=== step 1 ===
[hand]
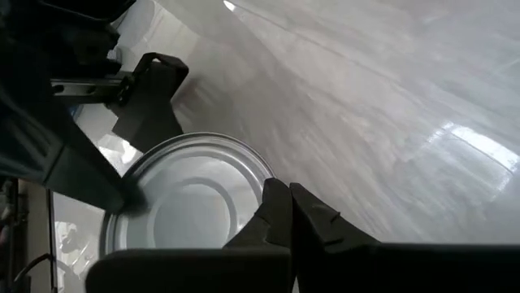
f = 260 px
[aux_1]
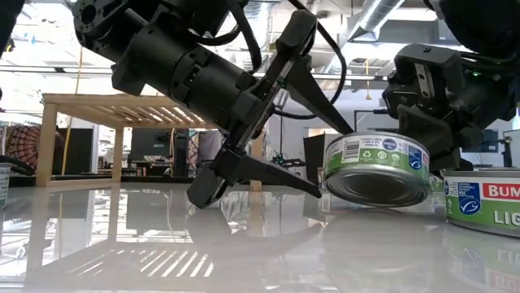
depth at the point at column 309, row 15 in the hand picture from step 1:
16 cm
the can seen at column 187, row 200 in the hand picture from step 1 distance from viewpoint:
12 cm
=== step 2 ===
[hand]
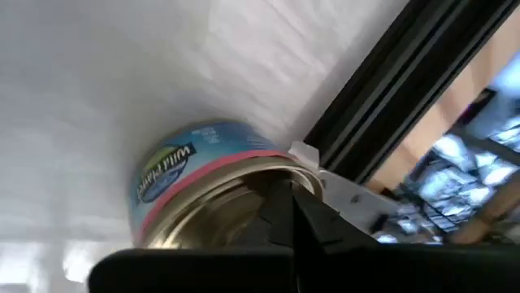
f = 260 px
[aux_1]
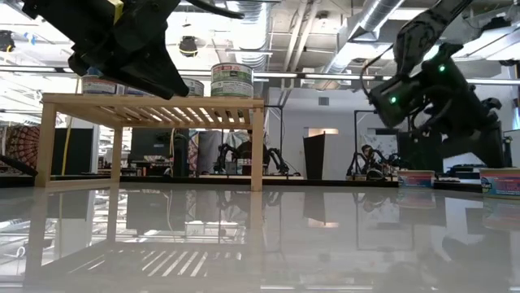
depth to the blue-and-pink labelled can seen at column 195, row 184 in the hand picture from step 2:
9 cm
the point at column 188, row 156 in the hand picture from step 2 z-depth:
10 cm
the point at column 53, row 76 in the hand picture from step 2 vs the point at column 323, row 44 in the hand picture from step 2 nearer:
The point at column 53, row 76 in the hand picture from step 2
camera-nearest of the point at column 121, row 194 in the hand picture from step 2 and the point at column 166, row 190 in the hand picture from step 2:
The point at column 166, row 190 in the hand picture from step 2
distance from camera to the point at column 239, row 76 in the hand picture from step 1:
19 cm
